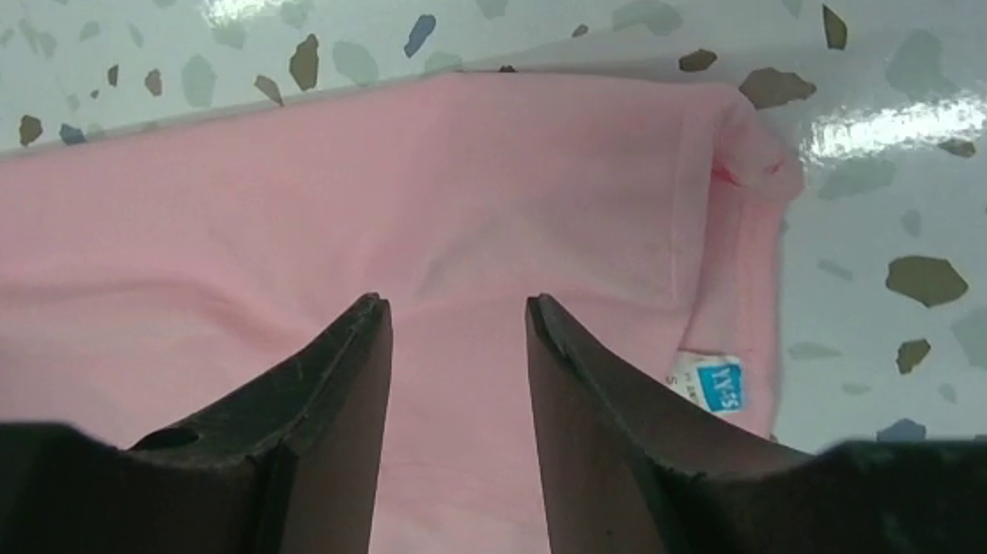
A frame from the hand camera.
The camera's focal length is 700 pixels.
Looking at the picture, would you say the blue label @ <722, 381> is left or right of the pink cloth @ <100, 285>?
right

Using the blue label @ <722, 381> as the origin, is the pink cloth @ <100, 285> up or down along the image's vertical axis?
up

